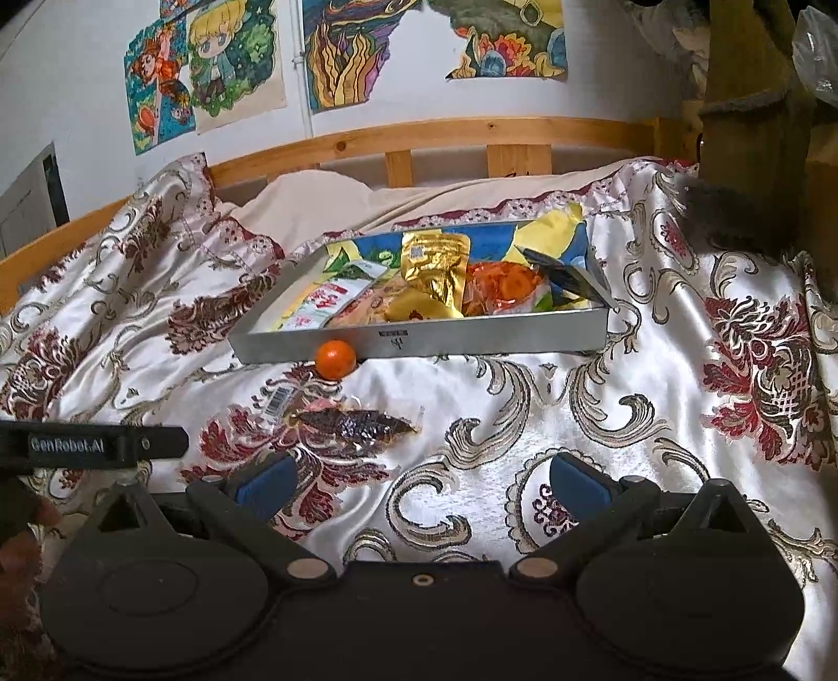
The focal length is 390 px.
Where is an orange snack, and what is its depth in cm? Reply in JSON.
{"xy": [335, 360], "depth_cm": 30.6}
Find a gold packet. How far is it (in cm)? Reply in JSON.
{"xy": [434, 259], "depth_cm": 33.4}
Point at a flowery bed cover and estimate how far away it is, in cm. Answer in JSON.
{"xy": [714, 376], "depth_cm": 21.9}
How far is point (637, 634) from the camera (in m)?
0.037
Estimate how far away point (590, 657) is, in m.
0.036
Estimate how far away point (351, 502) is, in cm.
21.4
